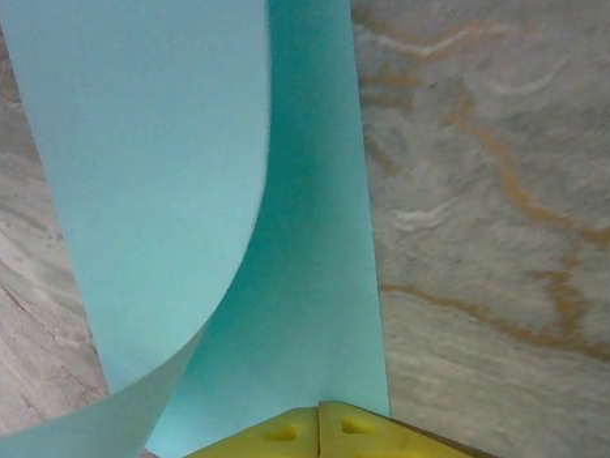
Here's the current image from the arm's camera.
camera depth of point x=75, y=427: 0.082 meters.
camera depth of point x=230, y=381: 0.110 meters.
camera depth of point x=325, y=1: 0.069 meters.
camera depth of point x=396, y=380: 0.080 meters.
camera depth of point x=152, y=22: 0.094 meters.
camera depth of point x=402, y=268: 0.073 meters.
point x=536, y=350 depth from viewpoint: 0.064 meters.
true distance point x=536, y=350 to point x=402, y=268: 0.021 meters.
